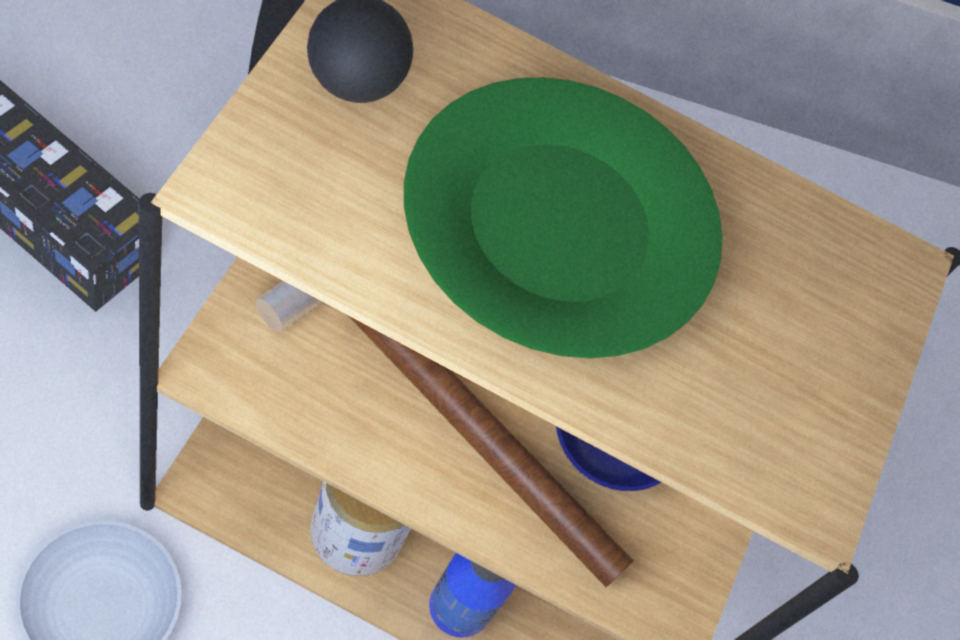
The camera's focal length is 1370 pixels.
Q: what depth is the plate @ (562, 217) at
Answer in centimetres. Roughly is fine.
A: 74
Q: 200 centimeters — is the bottle @ (467, 597) closer than that to the camera? (yes/no)
A: yes
Q: Which is further off, the hammer @ (479, 436) or the spot at pixel (46, 186)?
A: spot at pixel (46, 186)
Q: Depth check: is the spot at pixel (378, 620) in front of the spot at pixel (565, 277) from the camera's point of view? (yes/no)
A: no
Q: Is the spot at pixel (904, 154) located more distant from the camera compared to the ball @ (360, 49)? (yes/no)
A: yes
Q: How far away from the viewer does the spot at pixel (300, 325) sit in centimetres? Roughly is fine.
A: 92
